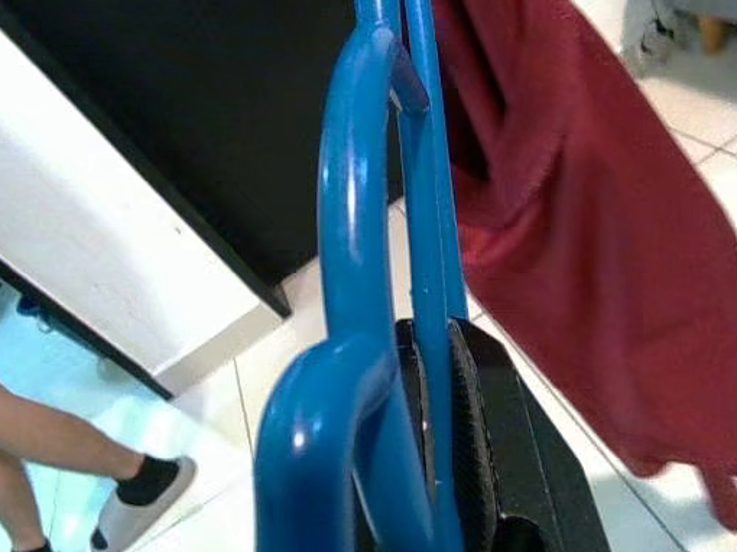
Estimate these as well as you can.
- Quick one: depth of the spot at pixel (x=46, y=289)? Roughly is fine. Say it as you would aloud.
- One hundred twenty-two centimetres
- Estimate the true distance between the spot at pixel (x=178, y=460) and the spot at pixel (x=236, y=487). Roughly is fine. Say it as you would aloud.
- Seventeen centimetres
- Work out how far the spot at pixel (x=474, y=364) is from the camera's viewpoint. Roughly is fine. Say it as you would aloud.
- Nine centimetres
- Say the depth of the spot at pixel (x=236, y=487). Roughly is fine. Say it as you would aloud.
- One hundred sixteen centimetres
